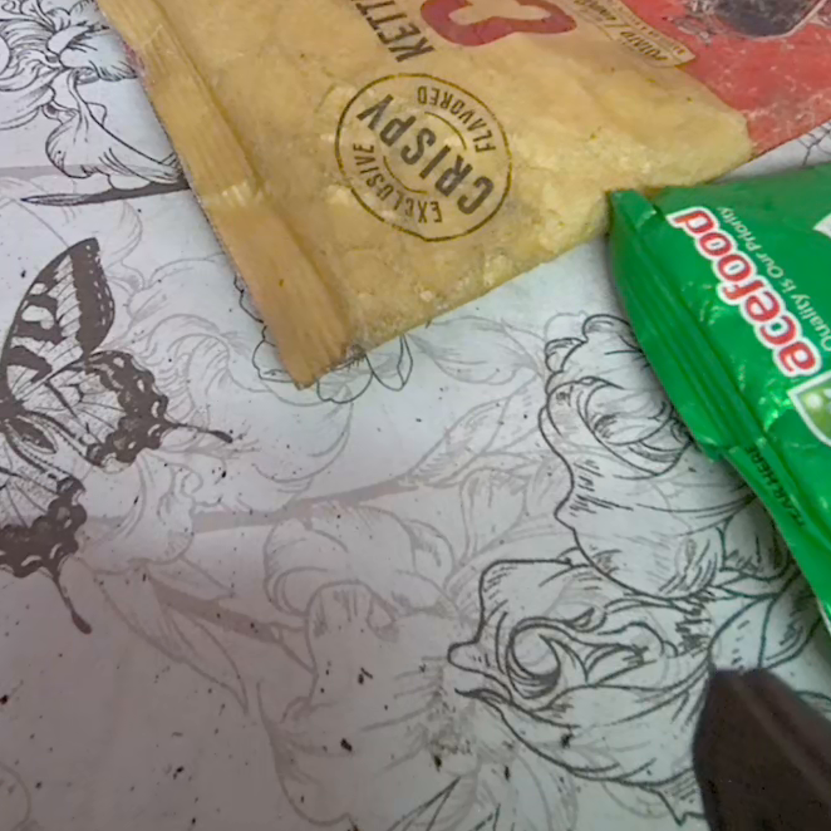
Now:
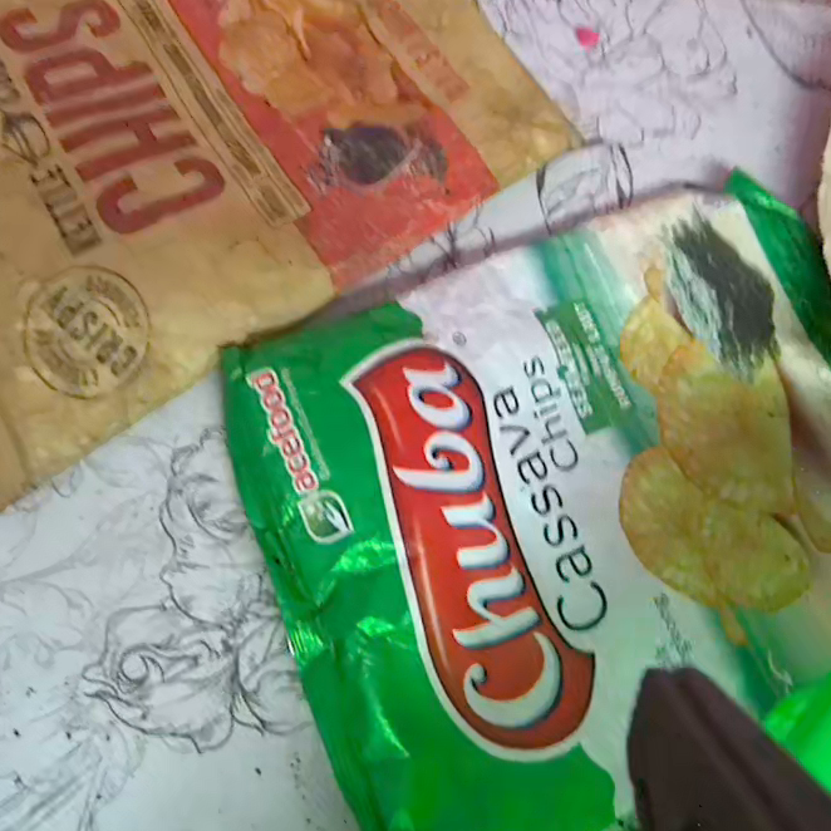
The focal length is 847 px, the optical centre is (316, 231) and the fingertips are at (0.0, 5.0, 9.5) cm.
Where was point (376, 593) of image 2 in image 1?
out of view
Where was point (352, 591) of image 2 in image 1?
out of view
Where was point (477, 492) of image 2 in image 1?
out of view
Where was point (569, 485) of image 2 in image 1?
out of view
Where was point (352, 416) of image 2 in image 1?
out of view
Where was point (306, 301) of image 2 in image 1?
[717, 154]
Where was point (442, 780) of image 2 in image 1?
out of view
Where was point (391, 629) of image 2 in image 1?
out of view
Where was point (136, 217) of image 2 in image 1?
[475, 31]
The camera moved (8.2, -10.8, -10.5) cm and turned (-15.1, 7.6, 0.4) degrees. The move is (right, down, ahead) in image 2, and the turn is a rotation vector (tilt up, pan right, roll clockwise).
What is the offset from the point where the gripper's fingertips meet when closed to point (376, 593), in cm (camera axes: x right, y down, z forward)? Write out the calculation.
Same point in image 1: out of view, so can't triangulate
Estimated depth: about 29.2 cm
Right of the camera: about 2.1 cm
Down from the camera: about 11.7 cm
From the fingertips = (right, down, depth) - fingertips = (2.1, 11.7, 29.2) - (0.0, 5.0, 9.5) = (2.1, 6.7, 19.7) cm
Between the fingers? no
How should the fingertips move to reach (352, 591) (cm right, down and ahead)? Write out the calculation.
Same point in image 1: out of view, so can't triangulate
Estimated depth: about 29.2 cm
Right of the camera: about 1.2 cm
Down from the camera: about 11.7 cm
From the fingertips = (right, down, depth) - fingertips = (1.2, 11.7, 29.2) - (0.0, 5.0, 9.5) = (1.2, 6.7, 19.7) cm
Between the fingers? no
